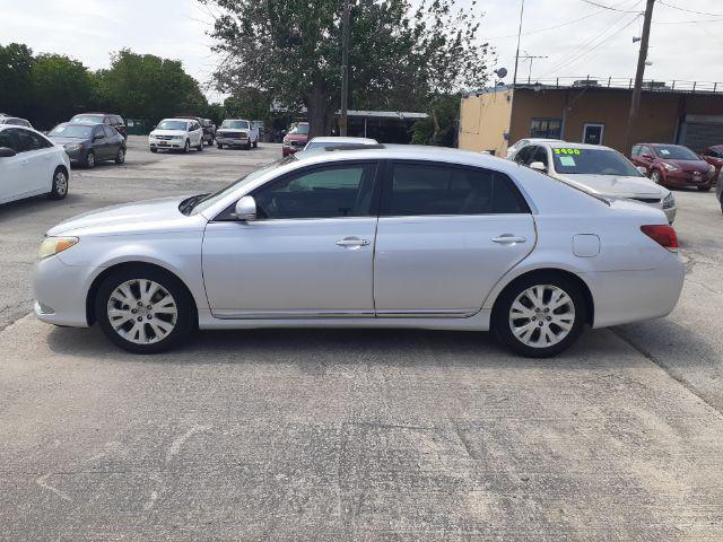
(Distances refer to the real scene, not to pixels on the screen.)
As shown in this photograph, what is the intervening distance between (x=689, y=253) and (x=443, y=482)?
26.8 feet

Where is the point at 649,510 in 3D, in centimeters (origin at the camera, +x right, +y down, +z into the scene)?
(140, 117, 312)

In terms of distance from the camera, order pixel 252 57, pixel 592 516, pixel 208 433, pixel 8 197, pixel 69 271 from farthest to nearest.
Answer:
pixel 252 57
pixel 8 197
pixel 69 271
pixel 208 433
pixel 592 516

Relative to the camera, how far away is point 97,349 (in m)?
5.01

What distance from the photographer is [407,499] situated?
3.15 meters

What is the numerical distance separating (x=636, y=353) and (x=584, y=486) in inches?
89.0

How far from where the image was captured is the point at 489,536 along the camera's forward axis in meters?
2.90

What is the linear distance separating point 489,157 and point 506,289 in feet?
3.65

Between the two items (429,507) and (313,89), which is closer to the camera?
(429,507)

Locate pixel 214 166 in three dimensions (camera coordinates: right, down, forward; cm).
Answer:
(-596, -423, 2600)

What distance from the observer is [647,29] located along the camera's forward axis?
76.2 ft

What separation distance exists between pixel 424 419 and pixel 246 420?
1.08 m

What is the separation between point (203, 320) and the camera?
4.86 metres

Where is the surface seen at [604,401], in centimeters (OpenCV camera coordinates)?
(163, 87, 431)

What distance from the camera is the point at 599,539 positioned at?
2902 mm

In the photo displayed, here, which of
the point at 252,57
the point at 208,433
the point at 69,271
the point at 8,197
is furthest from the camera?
the point at 252,57

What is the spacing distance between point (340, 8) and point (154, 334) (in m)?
26.1

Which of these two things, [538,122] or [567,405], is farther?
[538,122]

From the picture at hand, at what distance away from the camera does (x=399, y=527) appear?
2.94 meters

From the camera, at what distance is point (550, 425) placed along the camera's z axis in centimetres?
394

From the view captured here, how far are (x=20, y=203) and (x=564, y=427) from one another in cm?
1194

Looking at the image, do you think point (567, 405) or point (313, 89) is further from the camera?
point (313, 89)

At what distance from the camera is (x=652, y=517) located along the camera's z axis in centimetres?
307
